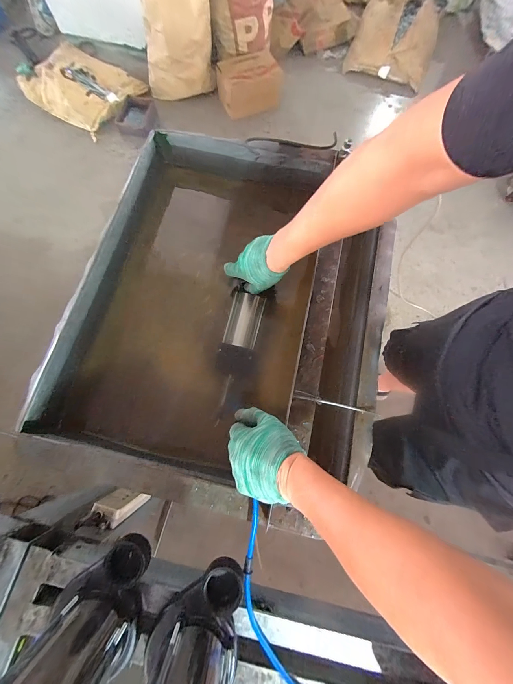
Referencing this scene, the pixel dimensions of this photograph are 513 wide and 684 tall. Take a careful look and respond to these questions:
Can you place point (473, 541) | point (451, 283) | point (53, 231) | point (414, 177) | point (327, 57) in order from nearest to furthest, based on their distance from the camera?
1. point (414, 177)
2. point (473, 541)
3. point (53, 231)
4. point (451, 283)
5. point (327, 57)

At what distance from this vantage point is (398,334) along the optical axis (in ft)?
2.473

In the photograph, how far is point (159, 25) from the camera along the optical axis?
1482mm

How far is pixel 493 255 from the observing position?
1.546m

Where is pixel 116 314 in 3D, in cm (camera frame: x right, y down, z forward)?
(-34.3, -6.8, 65.4)

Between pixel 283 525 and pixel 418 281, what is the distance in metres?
1.503

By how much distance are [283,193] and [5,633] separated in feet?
3.132

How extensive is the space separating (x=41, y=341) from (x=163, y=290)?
2.962 ft

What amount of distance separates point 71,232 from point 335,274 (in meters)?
1.572

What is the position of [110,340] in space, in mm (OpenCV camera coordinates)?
(-350, -4, 643)

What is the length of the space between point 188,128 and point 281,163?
1.511 meters

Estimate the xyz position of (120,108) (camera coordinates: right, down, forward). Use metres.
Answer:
(-0.844, -1.445, 1.654)

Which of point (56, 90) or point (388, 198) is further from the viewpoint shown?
point (56, 90)

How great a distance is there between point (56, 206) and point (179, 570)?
1878 millimetres

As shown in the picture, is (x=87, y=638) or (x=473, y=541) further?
(x=473, y=541)

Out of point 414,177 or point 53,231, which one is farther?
point 53,231

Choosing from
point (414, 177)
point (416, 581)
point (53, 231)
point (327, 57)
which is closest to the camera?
point (416, 581)

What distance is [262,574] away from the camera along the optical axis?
1064 mm

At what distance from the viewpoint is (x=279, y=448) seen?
0.365 metres

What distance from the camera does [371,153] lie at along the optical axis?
284 mm

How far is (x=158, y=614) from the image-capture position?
373 mm

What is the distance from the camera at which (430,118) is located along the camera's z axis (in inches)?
9.76

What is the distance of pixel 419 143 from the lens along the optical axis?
0.849 ft
